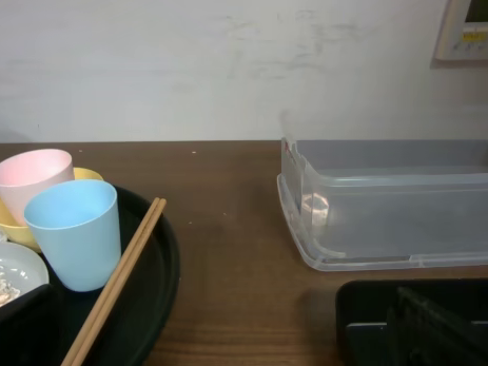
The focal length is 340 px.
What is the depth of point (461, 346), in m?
0.066
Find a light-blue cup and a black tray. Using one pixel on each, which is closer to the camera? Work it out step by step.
Light-blue cup: pixel (71, 211), depth ≈ 32.5 cm
Black tray: pixel (136, 321), depth ≈ 28.7 cm
Comparison: 28.7 < 32.5
Closer to the camera: black tray
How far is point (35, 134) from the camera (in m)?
0.634
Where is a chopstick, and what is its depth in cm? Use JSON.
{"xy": [86, 335], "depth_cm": 26.4}
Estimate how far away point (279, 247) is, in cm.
37.1
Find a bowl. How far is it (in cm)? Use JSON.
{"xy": [17, 231], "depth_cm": 33.8}
